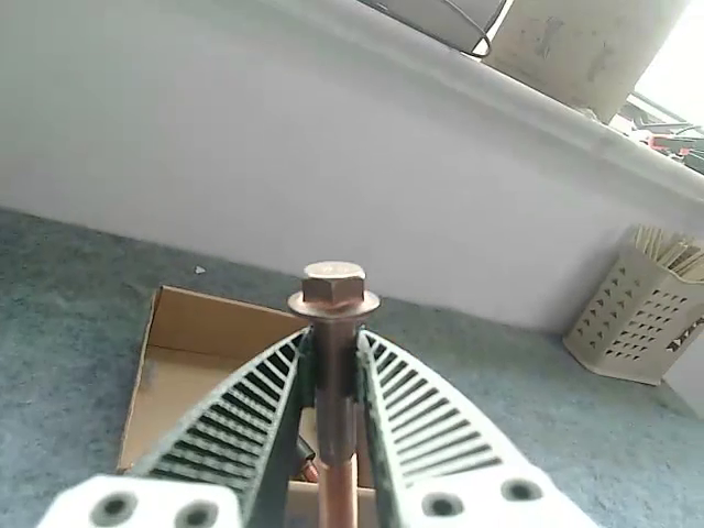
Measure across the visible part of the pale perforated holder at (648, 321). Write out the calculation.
Actual size ~ 15.5 cm
Edge pixels: (604, 374), (674, 272)
Apparent size = sqrt((674 - 604)**2 + (374 - 272)**2) = 124 px
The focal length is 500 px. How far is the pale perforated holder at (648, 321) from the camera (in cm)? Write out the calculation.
Distance = focal length * actual size / apparent size = 500 * 15.5 / 124 = 62.5 cm
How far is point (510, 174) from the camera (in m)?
0.53
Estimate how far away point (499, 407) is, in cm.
47.9
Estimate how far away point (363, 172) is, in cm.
48.9
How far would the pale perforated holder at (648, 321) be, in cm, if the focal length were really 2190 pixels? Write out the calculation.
Distance = focal length * actual size / apparent size = 2190 * 15.5 / 124 = 273.8 cm
